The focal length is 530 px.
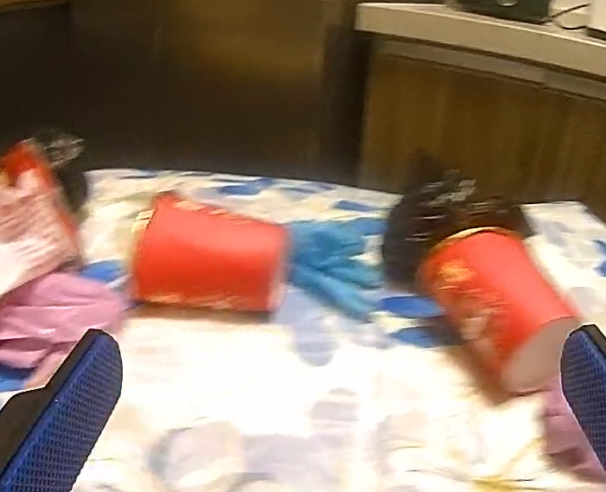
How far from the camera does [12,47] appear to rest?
3.587 ft

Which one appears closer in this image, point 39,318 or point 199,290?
point 39,318

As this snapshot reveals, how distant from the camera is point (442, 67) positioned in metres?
0.874

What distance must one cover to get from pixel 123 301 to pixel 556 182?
31.09 inches

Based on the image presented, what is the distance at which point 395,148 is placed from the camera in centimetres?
98.3

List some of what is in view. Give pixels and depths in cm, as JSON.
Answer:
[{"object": "purple glove", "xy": [58, 316], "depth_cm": 25.6}, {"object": "blue glove", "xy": [334, 269], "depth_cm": 36.7}, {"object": "blue-flowered cloth", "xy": [257, 488], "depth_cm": 21.4}]

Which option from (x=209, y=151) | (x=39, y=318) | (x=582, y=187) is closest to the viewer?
(x=39, y=318)

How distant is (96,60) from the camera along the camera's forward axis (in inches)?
43.66

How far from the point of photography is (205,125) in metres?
1.009

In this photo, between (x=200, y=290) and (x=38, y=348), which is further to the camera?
(x=200, y=290)

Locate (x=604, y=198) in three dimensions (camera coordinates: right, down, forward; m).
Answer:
(0.517, -0.072, 0.814)

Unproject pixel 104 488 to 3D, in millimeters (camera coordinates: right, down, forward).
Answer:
(-86, 105, 202)

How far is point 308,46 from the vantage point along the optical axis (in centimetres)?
84.5

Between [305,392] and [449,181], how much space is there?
0.545ft

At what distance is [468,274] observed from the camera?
281mm

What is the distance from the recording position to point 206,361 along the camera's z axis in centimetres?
28.2

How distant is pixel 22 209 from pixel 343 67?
74.4 centimetres

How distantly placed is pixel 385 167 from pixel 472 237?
2.399 ft
